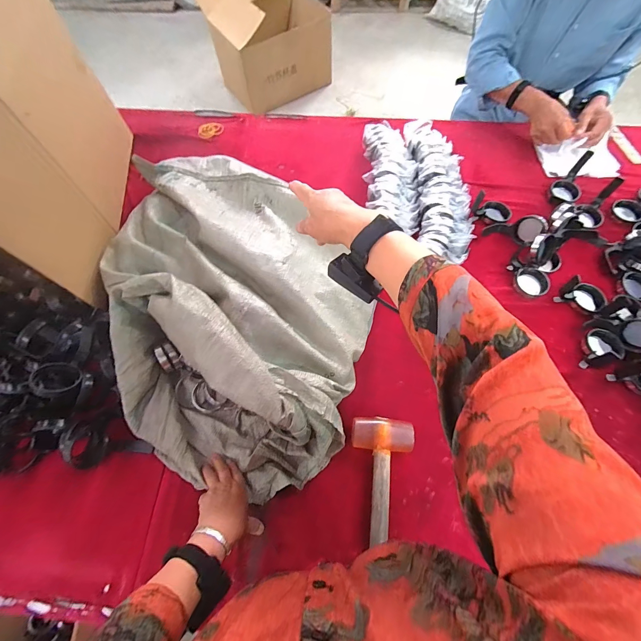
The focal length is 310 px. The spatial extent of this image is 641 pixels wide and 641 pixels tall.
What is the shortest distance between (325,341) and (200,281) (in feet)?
0.933

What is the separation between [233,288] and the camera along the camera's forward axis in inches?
22.89

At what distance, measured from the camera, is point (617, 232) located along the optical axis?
2.610 feet

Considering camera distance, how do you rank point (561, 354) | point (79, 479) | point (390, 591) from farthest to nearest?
point (561, 354) > point (79, 479) > point (390, 591)

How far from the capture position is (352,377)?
58.7 cm

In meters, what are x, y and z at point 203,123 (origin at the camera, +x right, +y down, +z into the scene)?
(-0.379, -0.636, 1.002)

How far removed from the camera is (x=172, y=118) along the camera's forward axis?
98.5 centimetres

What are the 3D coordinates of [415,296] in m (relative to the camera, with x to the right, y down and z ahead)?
(0.090, -0.023, 0.296)

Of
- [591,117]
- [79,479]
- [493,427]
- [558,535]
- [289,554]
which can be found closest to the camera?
[558,535]

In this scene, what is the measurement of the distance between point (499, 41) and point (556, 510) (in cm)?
125.0

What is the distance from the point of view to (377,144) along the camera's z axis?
2.741 ft

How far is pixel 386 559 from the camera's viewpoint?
292 millimetres

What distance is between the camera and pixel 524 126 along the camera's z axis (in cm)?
93.9

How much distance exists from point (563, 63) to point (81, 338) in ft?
4.928

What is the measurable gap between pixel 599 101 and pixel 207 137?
1.156 meters

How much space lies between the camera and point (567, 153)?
0.881 metres

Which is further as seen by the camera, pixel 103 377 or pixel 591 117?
pixel 591 117

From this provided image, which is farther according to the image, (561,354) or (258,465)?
(561,354)

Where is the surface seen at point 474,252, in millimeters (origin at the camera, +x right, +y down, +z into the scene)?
(375, -165, 757)

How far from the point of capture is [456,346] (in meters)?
0.265

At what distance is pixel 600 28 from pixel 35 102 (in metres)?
1.402

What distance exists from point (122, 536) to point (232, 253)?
1.812 feet
